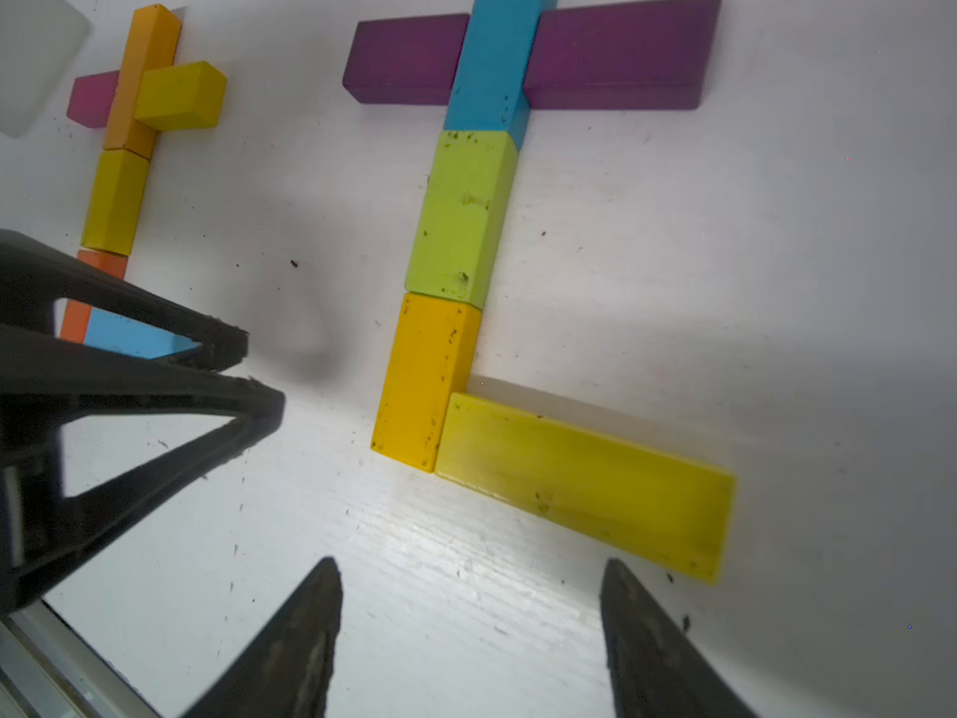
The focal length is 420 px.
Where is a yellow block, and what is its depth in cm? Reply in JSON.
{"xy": [645, 500], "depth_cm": 12.2}
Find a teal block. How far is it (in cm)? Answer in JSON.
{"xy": [488, 105], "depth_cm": 15.8}
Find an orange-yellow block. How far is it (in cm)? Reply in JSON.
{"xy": [151, 43], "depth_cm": 26.4}
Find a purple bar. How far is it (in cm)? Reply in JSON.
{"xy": [402, 63], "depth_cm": 17.8}
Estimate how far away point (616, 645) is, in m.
0.084
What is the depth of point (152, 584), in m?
0.224
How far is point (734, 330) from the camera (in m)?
0.129
